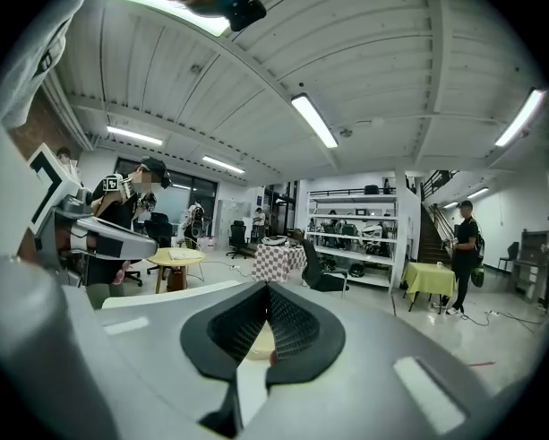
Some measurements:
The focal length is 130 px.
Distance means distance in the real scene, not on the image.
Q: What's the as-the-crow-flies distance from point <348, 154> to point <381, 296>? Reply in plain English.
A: As the crow flies, point <348, 154> to point <381, 296> is 3.13 metres.
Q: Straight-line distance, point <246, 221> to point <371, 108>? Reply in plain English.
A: Taking depth into account, point <246, 221> and point <371, 108> are 5.13 metres apart.
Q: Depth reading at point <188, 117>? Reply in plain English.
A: In camera coordinates, point <188, 117> has a depth of 1.94 metres.
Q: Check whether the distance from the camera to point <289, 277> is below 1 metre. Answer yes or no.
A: no
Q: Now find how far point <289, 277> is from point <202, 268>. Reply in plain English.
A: The direct distance between point <202, 268> and point <289, 277> works out to 1.93 metres.
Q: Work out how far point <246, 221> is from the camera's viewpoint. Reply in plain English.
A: From the viewpoint of this photo, point <246, 221> is 5.50 metres away.
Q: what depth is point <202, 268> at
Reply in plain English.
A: Point <202, 268> sits 2.72 metres from the camera.
